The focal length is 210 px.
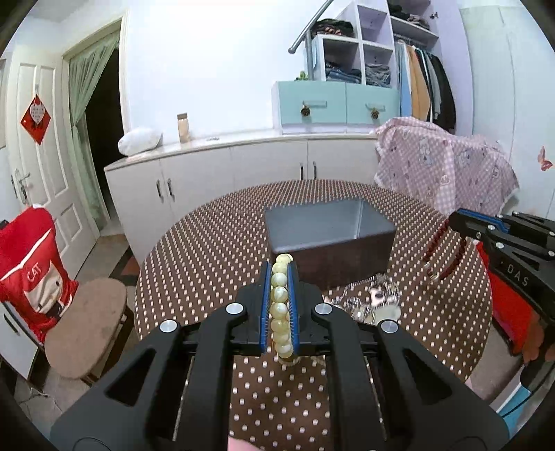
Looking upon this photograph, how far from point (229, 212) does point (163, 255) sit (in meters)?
0.17

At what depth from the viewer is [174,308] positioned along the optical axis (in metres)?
0.21

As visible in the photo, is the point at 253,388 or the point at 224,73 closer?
the point at 253,388

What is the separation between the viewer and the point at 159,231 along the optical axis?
112.0cm

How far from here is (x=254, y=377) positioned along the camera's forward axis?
0.14 m

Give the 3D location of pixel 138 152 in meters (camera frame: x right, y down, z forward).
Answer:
(-0.914, -0.400, 1.134)

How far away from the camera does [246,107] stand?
1.30 m

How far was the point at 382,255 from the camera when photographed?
22.4 cm

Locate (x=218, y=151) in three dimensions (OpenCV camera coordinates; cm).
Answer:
(-29.0, -30.2, 97.5)

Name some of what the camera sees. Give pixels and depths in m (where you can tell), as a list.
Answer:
- round table (208, 250): 0.316 m
- cream bead bracelet (279, 305)
- dark open box (378, 231): 0.213 m
- red garment (31, 274)
- red bracelet (435, 245)
- pink checked cloth (444, 167): 0.651 m

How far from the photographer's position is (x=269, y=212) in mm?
271

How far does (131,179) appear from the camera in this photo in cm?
95.8

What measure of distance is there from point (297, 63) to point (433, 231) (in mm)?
1382

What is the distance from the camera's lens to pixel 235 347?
0.06m

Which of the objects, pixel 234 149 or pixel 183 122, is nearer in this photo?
pixel 234 149

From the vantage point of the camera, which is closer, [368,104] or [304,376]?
[304,376]

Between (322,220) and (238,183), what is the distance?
2.834 feet

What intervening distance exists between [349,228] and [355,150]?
0.95 m
